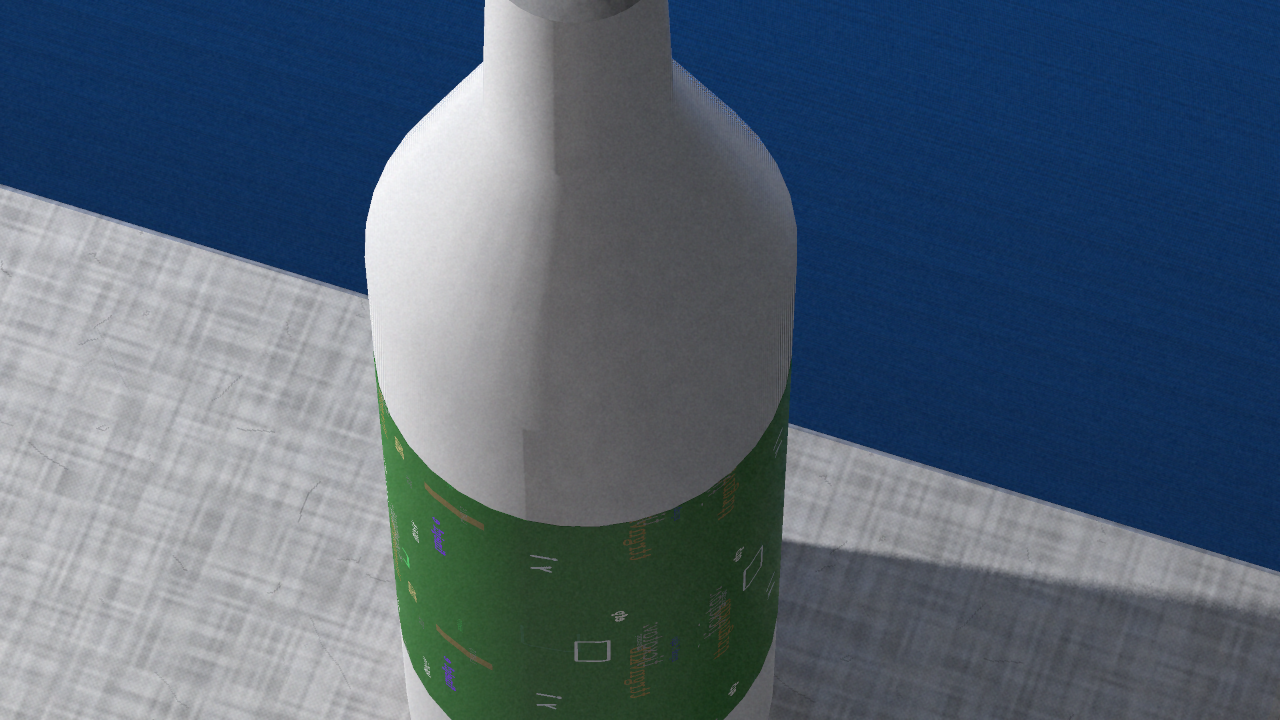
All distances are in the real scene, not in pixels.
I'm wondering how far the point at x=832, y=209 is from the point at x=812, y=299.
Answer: ~0.07 metres
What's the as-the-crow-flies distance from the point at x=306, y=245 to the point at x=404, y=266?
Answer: approx 1.00 metres
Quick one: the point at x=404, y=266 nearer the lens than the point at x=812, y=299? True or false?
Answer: true
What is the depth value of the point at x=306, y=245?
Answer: 1.89 metres or so.
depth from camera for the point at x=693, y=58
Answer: I'd estimate 1.69 metres.
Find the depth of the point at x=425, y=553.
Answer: 0.97 metres, roughly.
